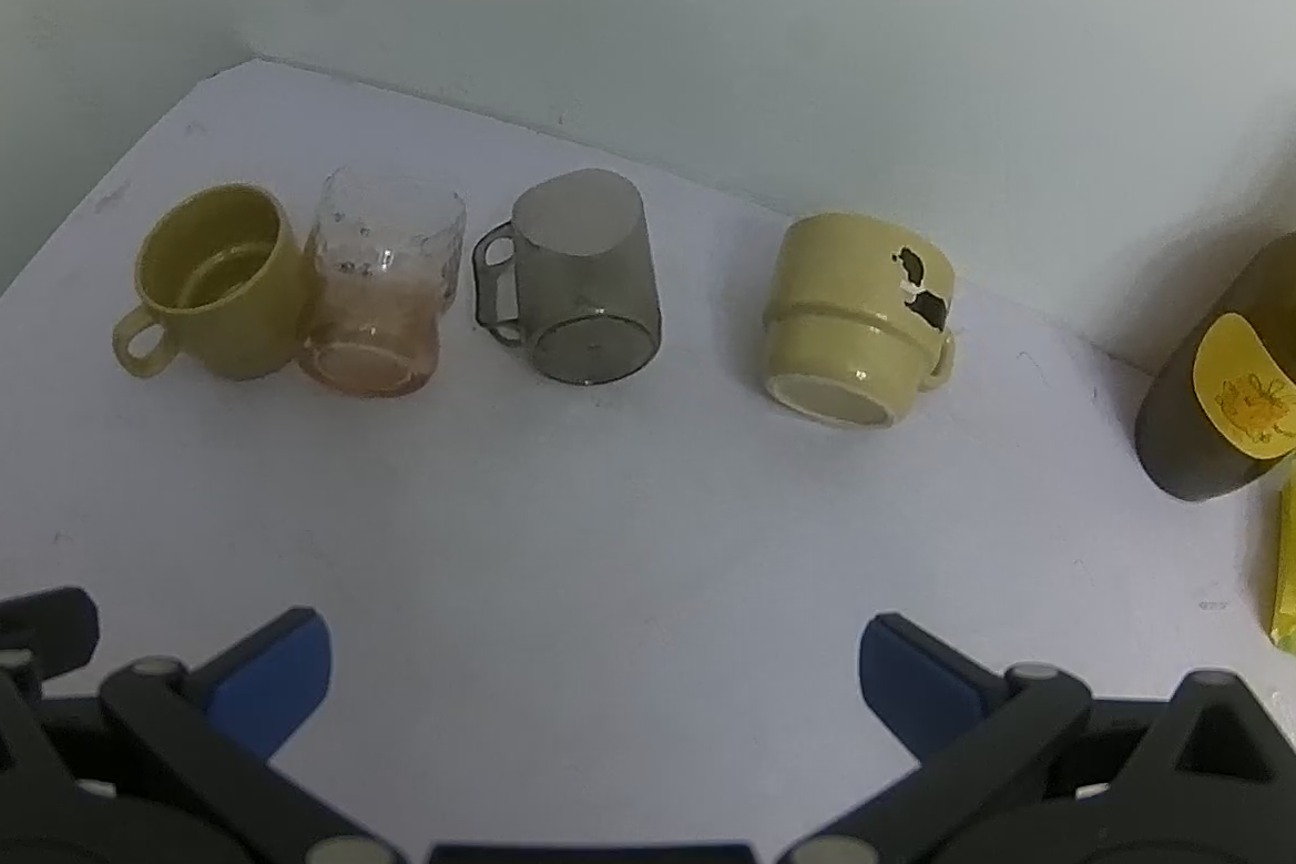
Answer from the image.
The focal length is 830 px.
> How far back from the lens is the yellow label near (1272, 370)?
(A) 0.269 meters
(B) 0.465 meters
A
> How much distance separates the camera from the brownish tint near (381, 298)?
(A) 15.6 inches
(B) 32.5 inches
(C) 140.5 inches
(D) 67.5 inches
A
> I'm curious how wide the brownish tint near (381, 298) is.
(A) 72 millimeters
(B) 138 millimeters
A
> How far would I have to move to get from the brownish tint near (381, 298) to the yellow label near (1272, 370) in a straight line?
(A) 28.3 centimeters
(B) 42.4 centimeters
B
